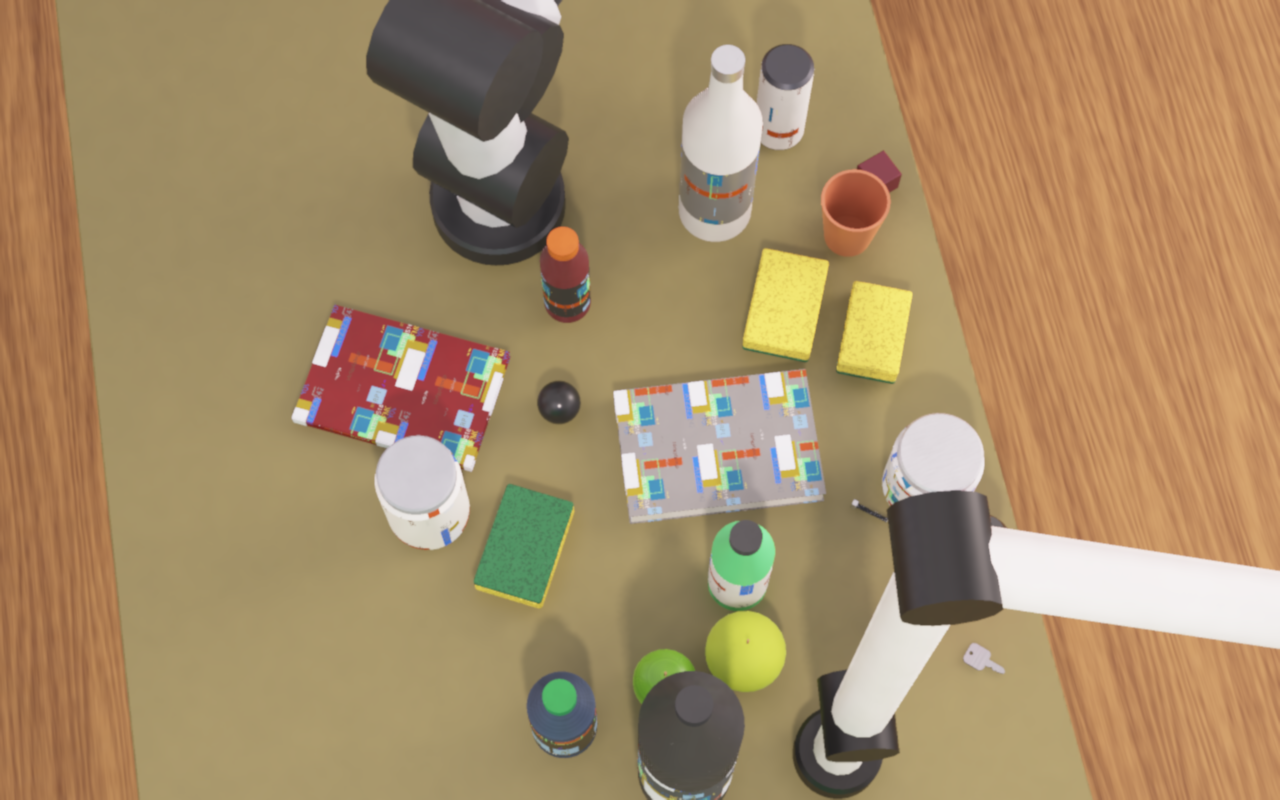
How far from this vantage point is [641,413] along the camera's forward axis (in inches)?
74.40

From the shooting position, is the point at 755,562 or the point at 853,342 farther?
the point at 853,342

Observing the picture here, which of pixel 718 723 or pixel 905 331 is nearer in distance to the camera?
pixel 718 723

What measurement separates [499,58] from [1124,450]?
1498 mm

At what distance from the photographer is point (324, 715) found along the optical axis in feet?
5.928

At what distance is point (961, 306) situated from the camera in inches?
113.38

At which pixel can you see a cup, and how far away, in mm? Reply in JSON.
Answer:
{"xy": [853, 211], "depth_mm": 1981}

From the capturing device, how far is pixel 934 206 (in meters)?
2.939

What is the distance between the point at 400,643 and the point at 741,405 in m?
0.407

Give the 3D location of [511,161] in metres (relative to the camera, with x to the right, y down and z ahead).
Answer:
(-0.123, -0.228, 1.825)

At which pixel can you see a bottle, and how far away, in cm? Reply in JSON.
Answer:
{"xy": [562, 714], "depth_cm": 168.0}

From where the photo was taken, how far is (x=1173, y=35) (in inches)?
119.96

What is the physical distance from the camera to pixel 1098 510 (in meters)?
2.767

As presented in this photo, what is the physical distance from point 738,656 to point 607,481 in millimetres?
238

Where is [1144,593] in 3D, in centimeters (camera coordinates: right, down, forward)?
(30.7, 11.8, 116.1)

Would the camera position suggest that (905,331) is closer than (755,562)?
No

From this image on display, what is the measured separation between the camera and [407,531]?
1808 millimetres

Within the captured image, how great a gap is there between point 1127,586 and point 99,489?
1.945 m

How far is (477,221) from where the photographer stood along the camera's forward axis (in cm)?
194.7
